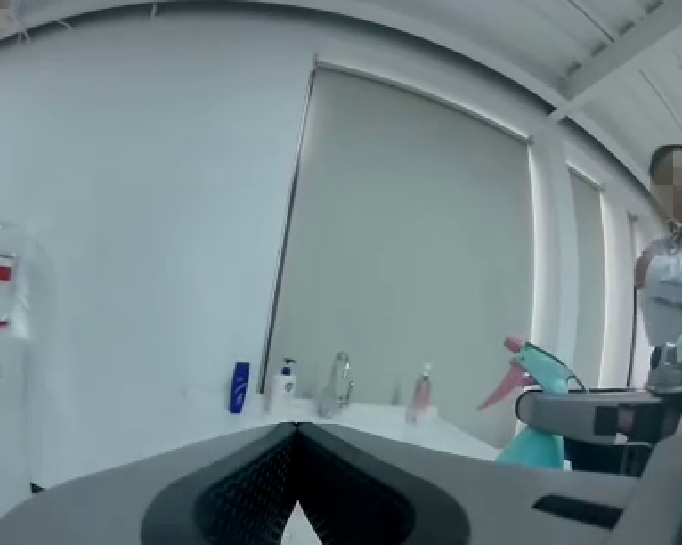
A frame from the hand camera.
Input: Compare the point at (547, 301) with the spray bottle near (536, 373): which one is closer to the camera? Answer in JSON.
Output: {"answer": "spray bottle near (536, 373)"}
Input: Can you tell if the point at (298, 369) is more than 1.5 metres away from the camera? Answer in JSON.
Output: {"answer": false}
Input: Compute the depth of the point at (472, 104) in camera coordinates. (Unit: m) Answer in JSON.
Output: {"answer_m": 1.54}
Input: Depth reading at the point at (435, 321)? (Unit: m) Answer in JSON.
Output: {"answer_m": 1.30}
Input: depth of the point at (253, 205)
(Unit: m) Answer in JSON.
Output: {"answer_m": 0.99}
